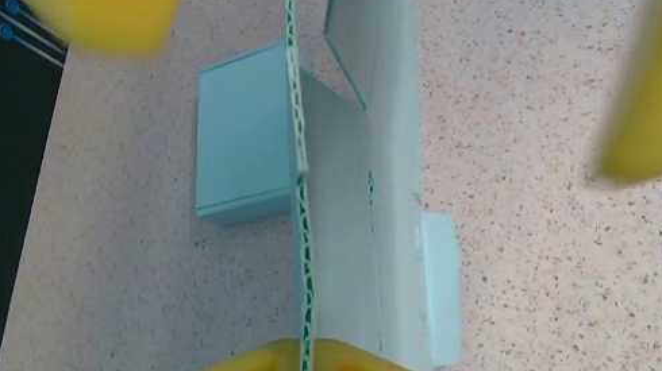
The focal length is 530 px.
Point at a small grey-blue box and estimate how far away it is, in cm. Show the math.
Pixel: (243, 116)
Endpoints: (243, 54), (243, 221)
Span in pixels = 221 - 54 = 167 px
Real span ≈ 15.7 cm
Depth = focal length * real span / span in pixels = 530 * 15.7 / 167 = 49.8 cm
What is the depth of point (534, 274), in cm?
36.1
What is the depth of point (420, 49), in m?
0.461
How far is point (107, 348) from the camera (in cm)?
50.6
